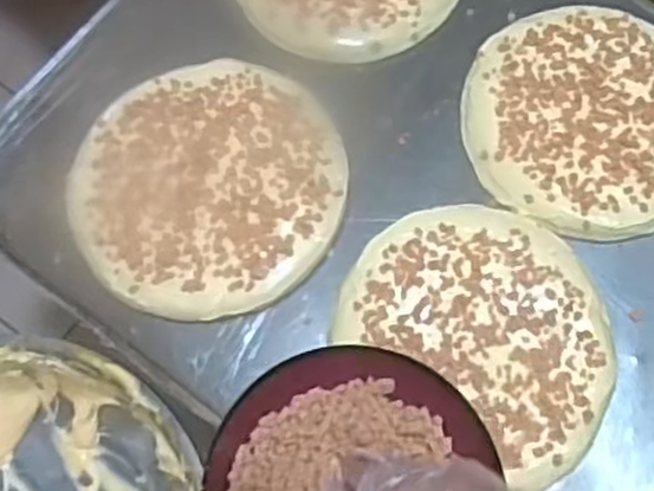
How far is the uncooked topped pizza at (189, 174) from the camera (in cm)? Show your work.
Edges: (64, 192), (348, 192)
Physical size ≈ 21.2 cm
Apparent size = 348 − 64 = 284 px
Focal length ≈ 820 px
Distance from the camera = focal length × physical size / apparent size = 820 × 21.2 / 284 = 61.2 cm
